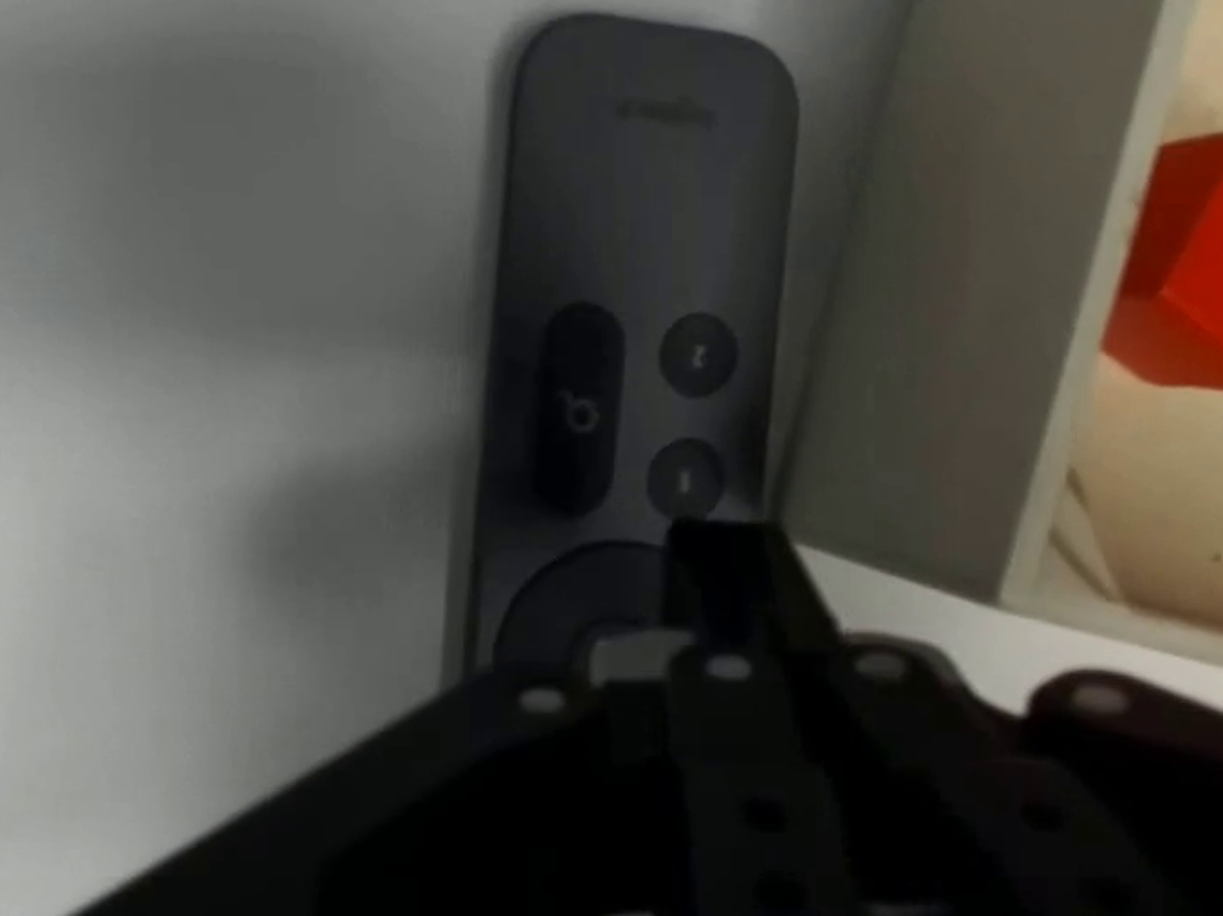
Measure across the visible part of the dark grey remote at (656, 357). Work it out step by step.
True span ≈ 4.7 cm
Edge pixels: (486, 340), (773, 370)
Span in the image = sqrt((773 - 486)^2 + (370 - 340)^2) = 289 px
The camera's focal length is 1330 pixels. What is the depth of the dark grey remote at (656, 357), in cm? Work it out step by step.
Distance = focal length * true span / span in the image = 1330 * 4.7 / 289 = 21.6 cm
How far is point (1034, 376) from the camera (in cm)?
16.5
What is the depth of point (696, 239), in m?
0.20
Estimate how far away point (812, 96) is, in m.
0.21
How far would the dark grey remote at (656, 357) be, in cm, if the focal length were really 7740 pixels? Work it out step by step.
Distance = focal length * true span / span in the image = 7740 * 4.7 / 289 = 125.9 cm
